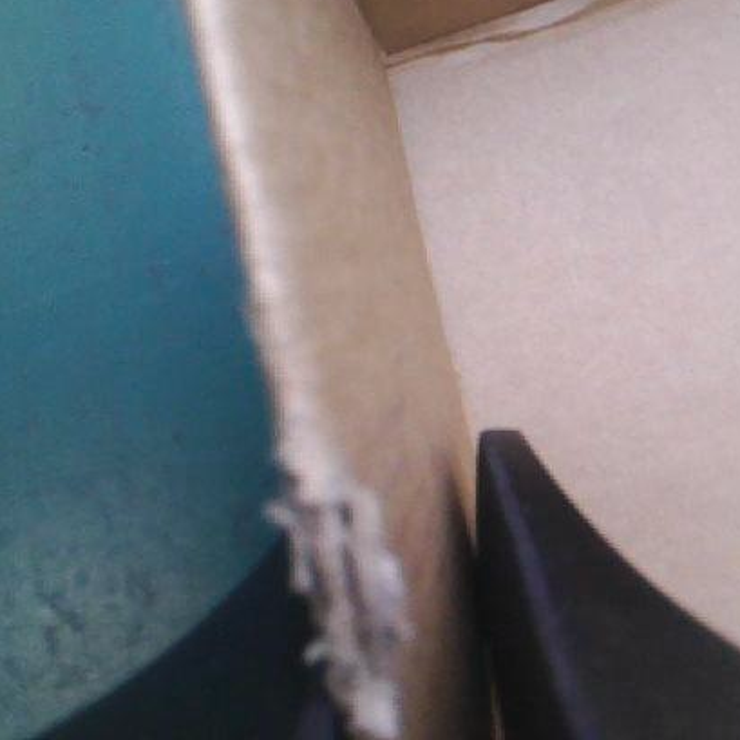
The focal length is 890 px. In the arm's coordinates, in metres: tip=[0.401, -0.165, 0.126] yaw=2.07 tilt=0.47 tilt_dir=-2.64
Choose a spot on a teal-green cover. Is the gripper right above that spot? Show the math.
Teal-green cover: at (35, 232)
Going straight down, the gripper lands at: (435, 452)
Gap right in the image ≈ -0.079 m
Gap up in the image ≈ 0.045 m
Image right, in the arm's axes = (cos(yaw), sin(yaw)) = (cos(2.07), sin(2.07)) = (-0.479, 0.878)
Image up, in the arm's axes = (-sin(yaw), cos(yaw)) = (-0.878, -0.479)
Move = gap right × image right + gap up × image up = -0.079 × (-0.479, 0.878) + 0.045 × (-0.878, -0.479) = (-0.002, -0.091) m
Target = tip + move = (0.401, -0.165) + (-0.002, -0.091) = (0.399, -0.256) m
Distance to move = √((-0.002)² + (-0.091)²) = 0.091 m
Lined up (within 0.02 m)? 0.091 ≥ 0.02, so no
